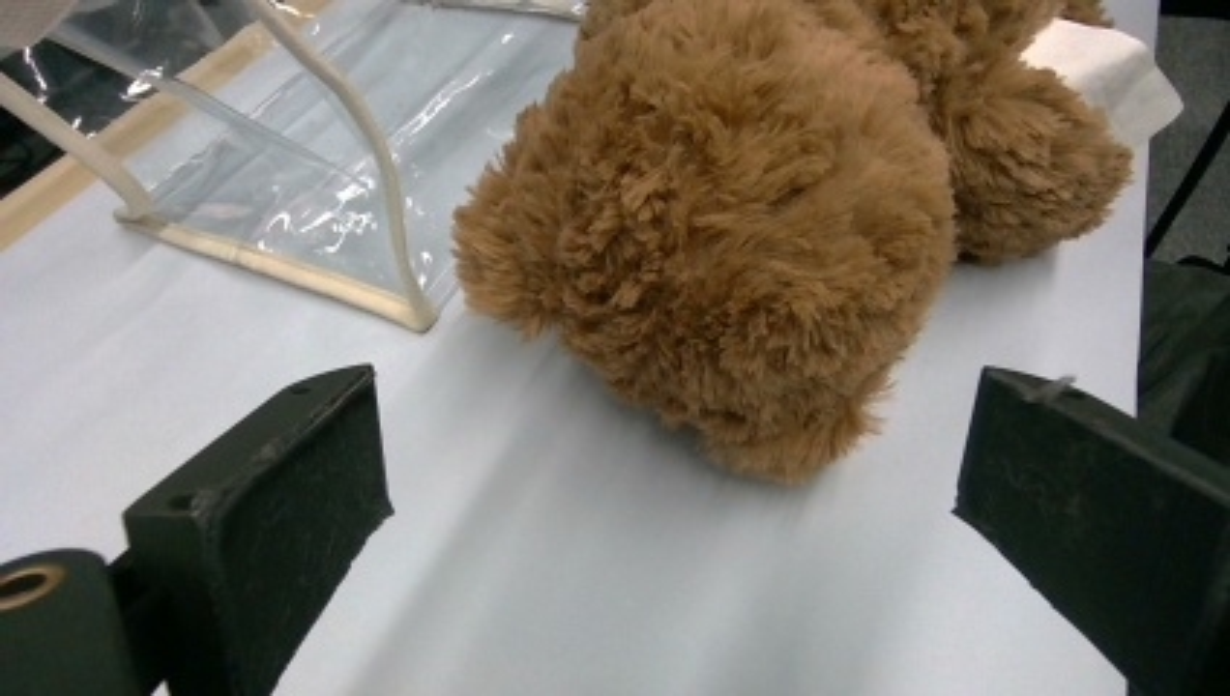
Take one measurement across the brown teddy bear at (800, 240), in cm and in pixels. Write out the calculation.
Real span ~ 21.3 cm
Endpoints: (456, 240), (1063, 240)
Apparent span = 1063 - 456 = 607 px
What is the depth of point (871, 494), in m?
0.20
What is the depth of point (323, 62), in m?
0.21
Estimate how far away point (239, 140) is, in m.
0.36
